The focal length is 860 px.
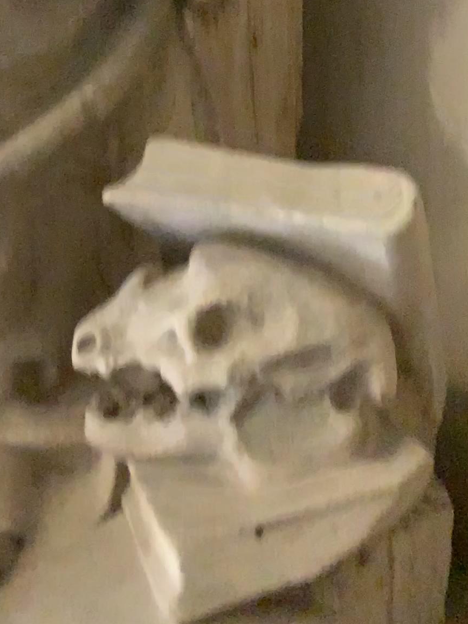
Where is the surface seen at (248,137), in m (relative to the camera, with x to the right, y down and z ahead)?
(0.03, -0.31, 1.50)

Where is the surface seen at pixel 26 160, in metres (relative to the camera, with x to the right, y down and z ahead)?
(-0.27, -0.19, 1.08)

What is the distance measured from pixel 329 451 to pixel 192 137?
599mm

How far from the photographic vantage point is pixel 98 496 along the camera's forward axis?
120cm

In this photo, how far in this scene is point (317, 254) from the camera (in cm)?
105

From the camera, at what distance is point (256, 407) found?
1033mm

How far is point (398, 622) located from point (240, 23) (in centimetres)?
98

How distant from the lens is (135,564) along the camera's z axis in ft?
3.57

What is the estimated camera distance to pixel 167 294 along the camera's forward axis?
1.06 m

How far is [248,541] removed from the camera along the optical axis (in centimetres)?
98

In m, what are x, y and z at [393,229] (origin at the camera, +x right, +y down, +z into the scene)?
(0.17, -0.09, 0.94)

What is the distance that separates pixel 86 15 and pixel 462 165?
2.52ft

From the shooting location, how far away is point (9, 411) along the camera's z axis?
4.03 ft

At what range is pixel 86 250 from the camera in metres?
1.30

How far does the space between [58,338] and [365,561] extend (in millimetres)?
519

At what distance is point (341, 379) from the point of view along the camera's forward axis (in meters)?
1.03

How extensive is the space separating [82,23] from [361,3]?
81 cm
